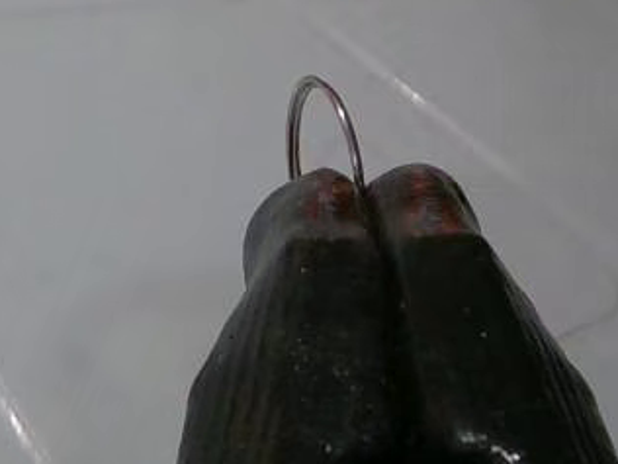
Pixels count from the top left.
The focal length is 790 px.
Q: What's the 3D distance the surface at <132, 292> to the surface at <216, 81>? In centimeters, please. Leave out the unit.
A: 6.3
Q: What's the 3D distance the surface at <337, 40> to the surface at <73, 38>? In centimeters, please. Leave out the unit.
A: 6.6
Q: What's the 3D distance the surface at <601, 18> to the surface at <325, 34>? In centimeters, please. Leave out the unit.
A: 11.4
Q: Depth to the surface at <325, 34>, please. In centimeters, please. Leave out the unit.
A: 19.7
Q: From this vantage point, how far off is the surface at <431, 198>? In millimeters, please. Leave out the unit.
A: 85
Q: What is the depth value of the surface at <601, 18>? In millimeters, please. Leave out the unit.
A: 260
